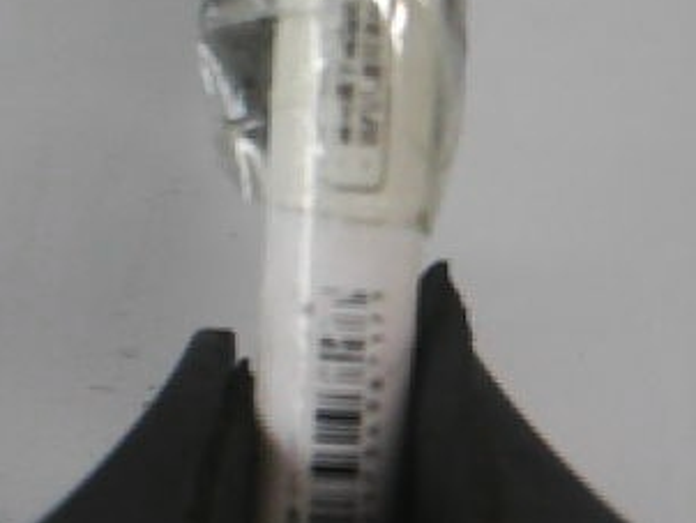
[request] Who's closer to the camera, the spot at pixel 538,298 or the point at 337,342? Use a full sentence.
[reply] Of the spot at pixel 538,298 and the point at 337,342, the shallower in depth is the point at 337,342.
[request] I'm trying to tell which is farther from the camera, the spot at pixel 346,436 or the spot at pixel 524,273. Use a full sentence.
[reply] For the spot at pixel 346,436 versus the spot at pixel 524,273, the deeper object is the spot at pixel 524,273.
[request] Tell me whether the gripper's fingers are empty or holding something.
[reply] The gripper's fingers are holding something between them.
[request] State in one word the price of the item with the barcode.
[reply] Unknown
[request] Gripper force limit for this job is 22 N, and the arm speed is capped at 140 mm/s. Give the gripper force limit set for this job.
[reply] The gripper force limit is 22 N.
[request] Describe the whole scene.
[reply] Two dark gripper fingers reach in from the bottom of the view on either side of a pale, tube-like object with a barcode on it. Its upper part is covered in clear, shiny plastic with some dark printing. The background is a plain light grey surface with a few faint marks, and the picture is blurry.
